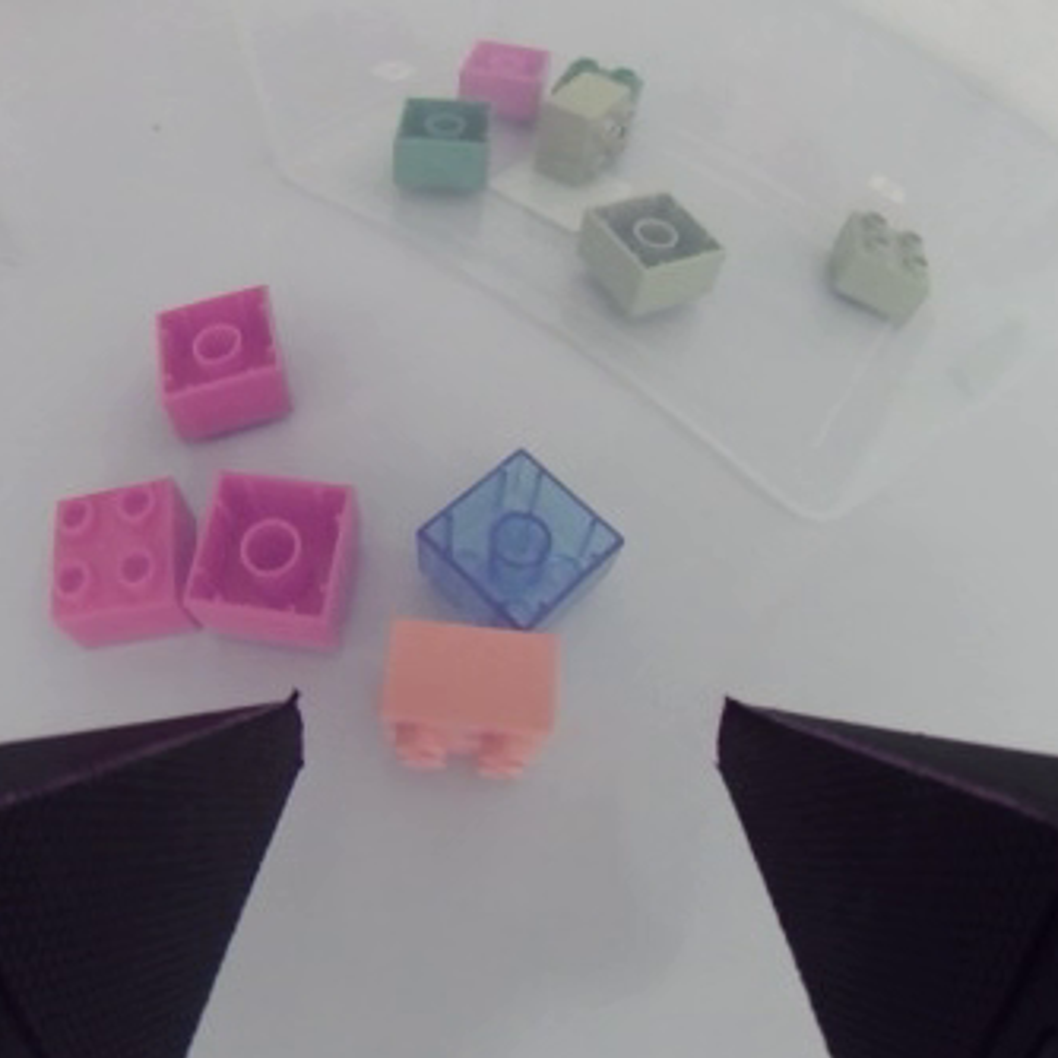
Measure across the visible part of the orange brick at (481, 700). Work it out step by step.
Real size: about 3.1 cm
Opposite edges: (381, 688), (554, 709)
Size in the image = sqrt((554 - 381)^2 + (709 - 688)^2) = 174 px
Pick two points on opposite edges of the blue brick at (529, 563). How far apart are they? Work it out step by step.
Real size: about 3.2 cm
Opposite edges: (460, 495), (568, 602)
Size in the image = sqrt((568 - 460)^2 + (602 - 495)^2) = 152 px
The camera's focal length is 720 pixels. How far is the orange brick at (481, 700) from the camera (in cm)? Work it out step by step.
Depth = focal length * real size / size in the image = 720 * 3.1 / 174 = 12.8 cm
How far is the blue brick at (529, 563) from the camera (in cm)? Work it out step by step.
Depth = focal length * real size / size in the image = 720 * 3.2 / 152 = 15.2 cm
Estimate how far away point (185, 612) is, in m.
0.145
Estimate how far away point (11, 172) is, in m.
0.232
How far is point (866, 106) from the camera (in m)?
0.321
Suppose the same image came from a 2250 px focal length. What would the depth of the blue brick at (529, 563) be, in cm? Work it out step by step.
Depth = focal length * real size / size in the image = 2250 * 3.2 / 152 = 47.4 cm
